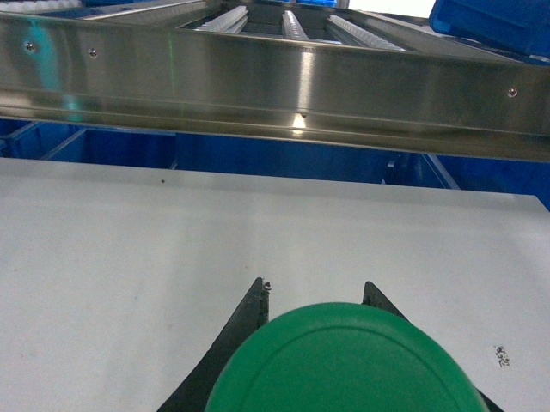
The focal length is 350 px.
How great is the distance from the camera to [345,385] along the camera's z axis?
6.2 cm

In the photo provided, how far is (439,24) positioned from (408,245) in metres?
0.368

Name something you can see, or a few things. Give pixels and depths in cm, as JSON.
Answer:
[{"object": "green button", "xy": [344, 360], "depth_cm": 6.6}]

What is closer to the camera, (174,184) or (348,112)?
(348,112)

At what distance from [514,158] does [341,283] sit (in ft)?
0.798

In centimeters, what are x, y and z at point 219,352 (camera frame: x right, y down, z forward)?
(-1.4, 3.1, 7.8)

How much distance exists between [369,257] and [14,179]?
16.53 inches

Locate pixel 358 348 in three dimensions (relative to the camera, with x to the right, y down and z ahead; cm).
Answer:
(1.5, 2.6, 6.8)

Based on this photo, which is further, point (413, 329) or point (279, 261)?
point (279, 261)

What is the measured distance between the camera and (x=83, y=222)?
0.368 metres

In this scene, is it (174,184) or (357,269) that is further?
(174,184)

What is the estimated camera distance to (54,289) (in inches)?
12.08

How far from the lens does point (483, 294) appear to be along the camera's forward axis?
1.134 feet

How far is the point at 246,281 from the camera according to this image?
33.0 centimetres

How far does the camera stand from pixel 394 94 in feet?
1.130

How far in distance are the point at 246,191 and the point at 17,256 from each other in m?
0.239

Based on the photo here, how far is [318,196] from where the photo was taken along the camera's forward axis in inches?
17.04

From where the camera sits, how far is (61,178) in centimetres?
41.6
